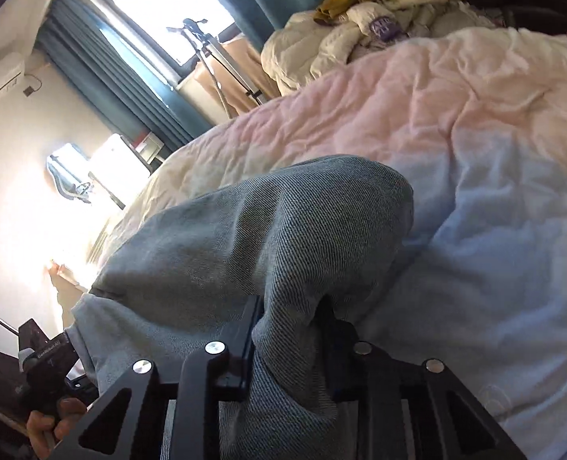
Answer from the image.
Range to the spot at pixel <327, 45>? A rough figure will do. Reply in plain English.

The image puts the spot at pixel <327, 45> at a depth of 67 cm.

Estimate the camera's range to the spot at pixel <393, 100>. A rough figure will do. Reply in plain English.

The spot at pixel <393, 100> has a depth from the camera of 23 cm.

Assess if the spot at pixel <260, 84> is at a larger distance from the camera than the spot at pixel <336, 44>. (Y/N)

Y

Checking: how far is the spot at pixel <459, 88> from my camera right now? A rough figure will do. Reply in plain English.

The depth of the spot at pixel <459, 88> is 18 cm.

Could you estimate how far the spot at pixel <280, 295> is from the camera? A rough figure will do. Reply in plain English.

The spot at pixel <280, 295> sits 9 cm from the camera.

